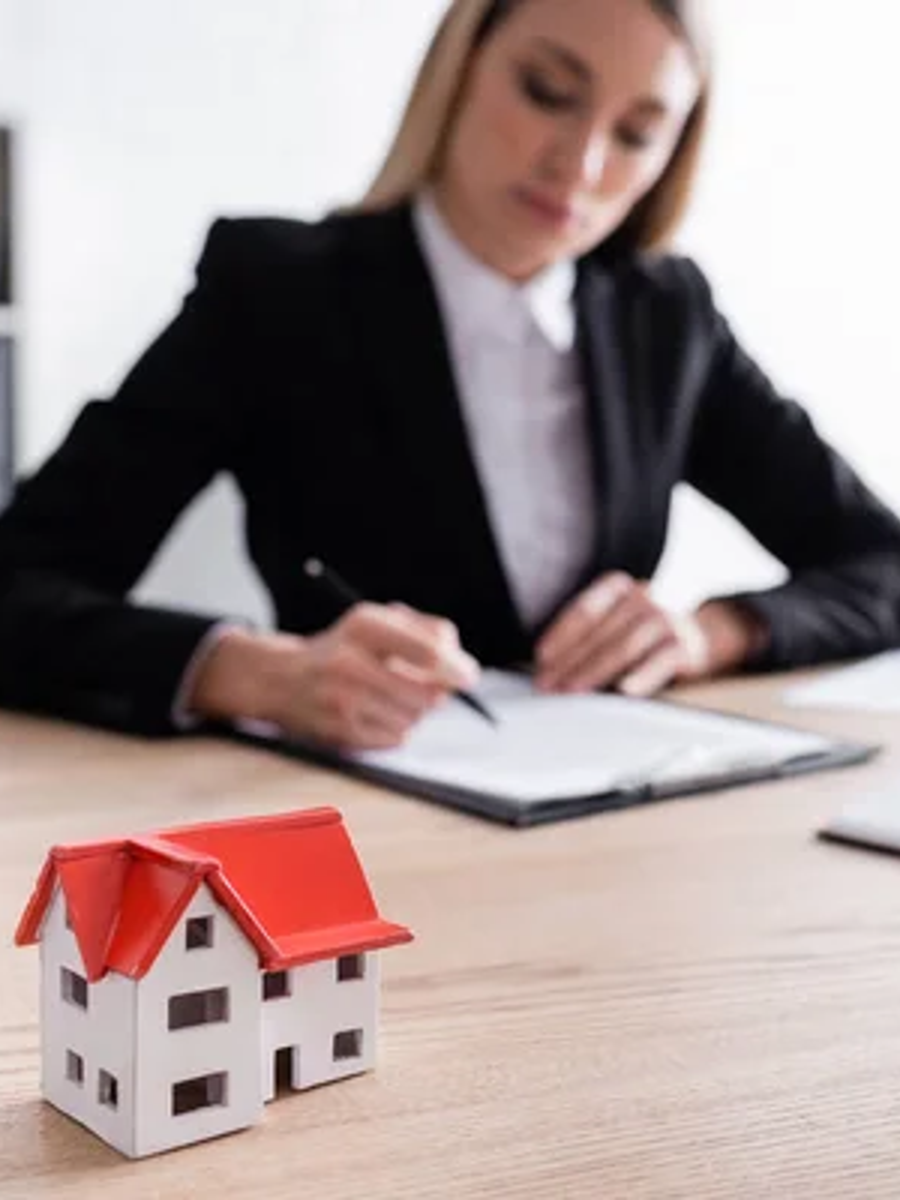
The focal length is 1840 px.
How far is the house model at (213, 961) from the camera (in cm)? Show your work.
Edge pixels: (39, 1005), (413, 938)
Physical span ≈ 10.9 cm
Span in pixels = √((413 − 39)² + (1005 − 938)²) = 380 px
Depth = focal length × physical span / span in pixels = 1840 × 10.9 / 380 = 52.8 cm
